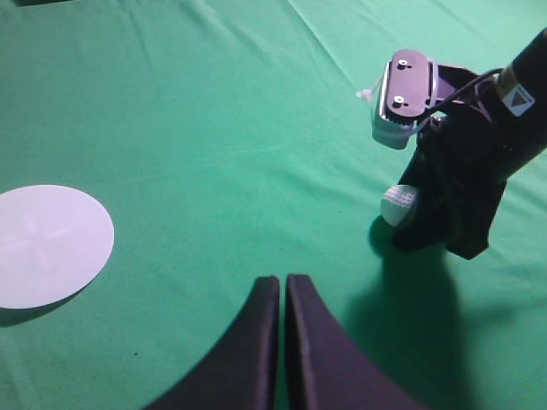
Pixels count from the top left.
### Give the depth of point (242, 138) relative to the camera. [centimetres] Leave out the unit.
46.8

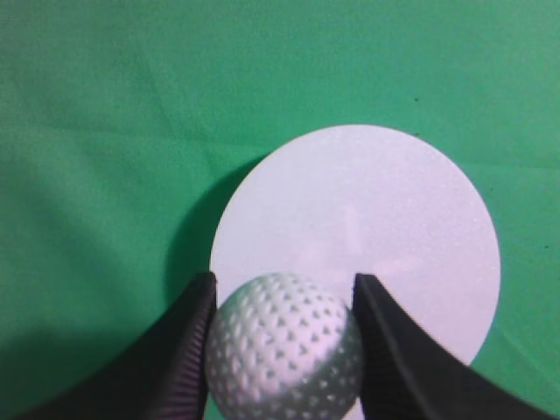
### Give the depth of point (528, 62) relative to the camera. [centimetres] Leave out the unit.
19.1

